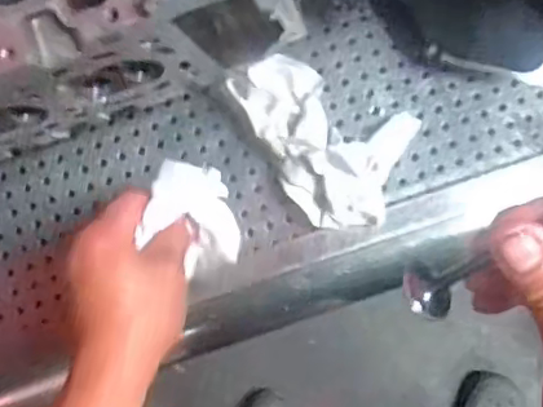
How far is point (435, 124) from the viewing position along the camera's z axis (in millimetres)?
602

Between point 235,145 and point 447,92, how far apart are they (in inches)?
7.16

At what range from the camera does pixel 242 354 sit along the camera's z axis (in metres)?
1.23

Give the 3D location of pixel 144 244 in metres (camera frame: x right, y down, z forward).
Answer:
(-0.081, 0.027, 0.480)

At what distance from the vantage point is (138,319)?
1.401 feet

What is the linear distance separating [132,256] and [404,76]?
28.7 centimetres

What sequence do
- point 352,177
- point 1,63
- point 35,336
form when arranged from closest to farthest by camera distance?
1. point 1,63
2. point 352,177
3. point 35,336

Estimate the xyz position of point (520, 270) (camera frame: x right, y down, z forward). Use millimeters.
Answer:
(86, 23, 249)

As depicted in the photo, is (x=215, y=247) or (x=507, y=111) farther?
(x=507, y=111)

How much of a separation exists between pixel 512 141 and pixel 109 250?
1.093 ft

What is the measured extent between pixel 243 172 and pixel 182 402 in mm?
718

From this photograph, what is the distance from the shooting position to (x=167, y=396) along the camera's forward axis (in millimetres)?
1221

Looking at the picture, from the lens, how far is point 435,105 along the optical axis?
605 mm

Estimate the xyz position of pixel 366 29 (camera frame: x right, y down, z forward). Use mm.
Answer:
(81, -148, 620)

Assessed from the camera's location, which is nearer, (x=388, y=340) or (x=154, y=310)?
(x=154, y=310)

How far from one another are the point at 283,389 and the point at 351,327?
0.499 feet

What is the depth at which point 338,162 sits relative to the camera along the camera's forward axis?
55.2cm

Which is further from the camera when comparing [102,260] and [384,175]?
[384,175]

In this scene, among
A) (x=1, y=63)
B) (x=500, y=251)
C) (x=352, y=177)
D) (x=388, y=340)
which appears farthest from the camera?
(x=388, y=340)

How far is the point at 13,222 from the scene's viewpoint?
62.6cm

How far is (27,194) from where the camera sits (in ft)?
2.06

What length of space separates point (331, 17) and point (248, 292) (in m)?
0.24

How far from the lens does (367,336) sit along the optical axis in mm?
1241
